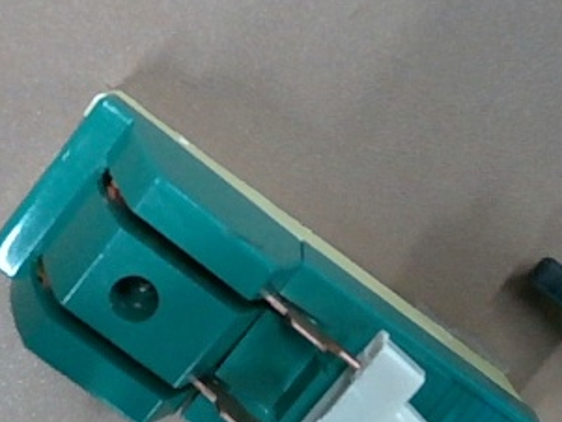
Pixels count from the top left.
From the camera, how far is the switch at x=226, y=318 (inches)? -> 5.0 in
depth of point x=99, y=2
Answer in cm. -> 15.8 cm
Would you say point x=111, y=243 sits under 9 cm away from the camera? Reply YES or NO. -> NO
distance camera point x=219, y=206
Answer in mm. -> 132 mm
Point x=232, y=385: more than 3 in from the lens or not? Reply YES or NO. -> YES
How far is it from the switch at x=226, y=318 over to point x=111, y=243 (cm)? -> 2.4 cm
